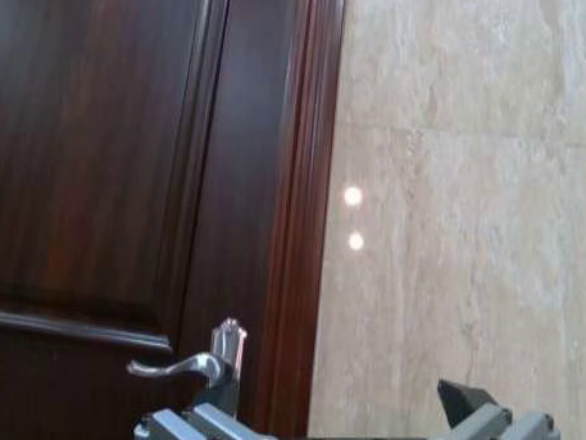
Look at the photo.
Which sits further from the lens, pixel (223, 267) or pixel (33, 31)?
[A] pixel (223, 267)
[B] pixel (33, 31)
B
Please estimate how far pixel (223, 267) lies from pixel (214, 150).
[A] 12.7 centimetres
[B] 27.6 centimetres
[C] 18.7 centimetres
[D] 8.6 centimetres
A
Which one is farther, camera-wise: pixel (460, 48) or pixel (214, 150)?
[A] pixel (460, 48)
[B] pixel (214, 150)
B
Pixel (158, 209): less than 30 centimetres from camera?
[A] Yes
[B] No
B
